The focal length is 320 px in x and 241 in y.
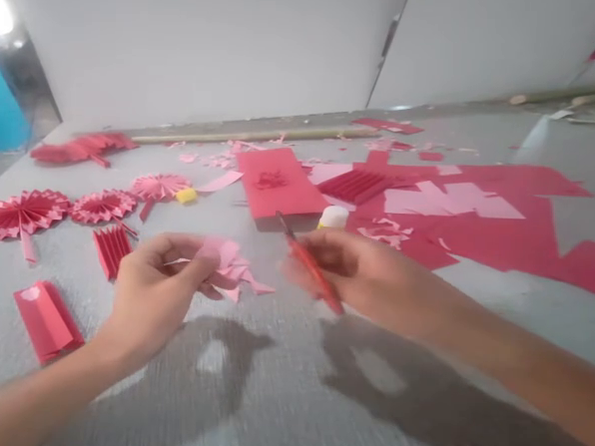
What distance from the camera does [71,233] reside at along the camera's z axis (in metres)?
0.382

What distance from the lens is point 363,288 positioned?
23.6cm

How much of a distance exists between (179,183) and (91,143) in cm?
33.8

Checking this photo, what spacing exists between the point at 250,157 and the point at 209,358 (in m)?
0.490

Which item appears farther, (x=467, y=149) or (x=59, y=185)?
(x=467, y=149)

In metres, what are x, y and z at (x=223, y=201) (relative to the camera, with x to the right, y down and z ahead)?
(-0.112, -0.045, 0.496)

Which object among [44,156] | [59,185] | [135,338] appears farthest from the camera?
[44,156]

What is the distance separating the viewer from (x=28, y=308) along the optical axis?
0.264 m

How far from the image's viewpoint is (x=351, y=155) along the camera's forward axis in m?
0.685

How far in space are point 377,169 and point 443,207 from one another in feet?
0.470

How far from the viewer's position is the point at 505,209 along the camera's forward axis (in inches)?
21.84

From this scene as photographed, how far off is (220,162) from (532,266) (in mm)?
459

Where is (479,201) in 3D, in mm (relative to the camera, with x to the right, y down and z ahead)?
(236, -43, 568)

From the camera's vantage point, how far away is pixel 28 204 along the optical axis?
0.408m

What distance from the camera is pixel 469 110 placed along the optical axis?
38.83 inches

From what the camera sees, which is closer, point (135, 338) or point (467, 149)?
point (135, 338)

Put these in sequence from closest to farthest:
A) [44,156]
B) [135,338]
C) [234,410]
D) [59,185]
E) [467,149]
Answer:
[135,338] → [234,410] → [59,185] → [44,156] → [467,149]

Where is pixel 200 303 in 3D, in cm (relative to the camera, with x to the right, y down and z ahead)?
(-9.8, 11.4, 32.9)

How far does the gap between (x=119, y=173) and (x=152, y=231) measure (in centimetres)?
24.0

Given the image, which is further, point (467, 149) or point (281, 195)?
point (467, 149)

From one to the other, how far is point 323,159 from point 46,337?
0.586 m

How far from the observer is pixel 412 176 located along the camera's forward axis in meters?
0.618

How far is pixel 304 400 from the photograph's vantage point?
0.271 meters
